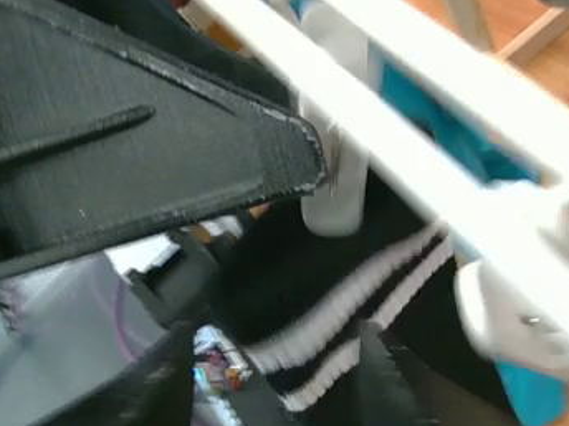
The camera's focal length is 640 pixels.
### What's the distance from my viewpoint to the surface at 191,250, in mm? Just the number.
495

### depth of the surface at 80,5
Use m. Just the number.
0.206

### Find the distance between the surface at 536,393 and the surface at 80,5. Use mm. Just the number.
377

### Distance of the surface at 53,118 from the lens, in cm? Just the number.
13.0

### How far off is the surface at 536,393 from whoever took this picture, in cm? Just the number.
42.9

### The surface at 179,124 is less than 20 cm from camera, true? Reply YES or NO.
YES

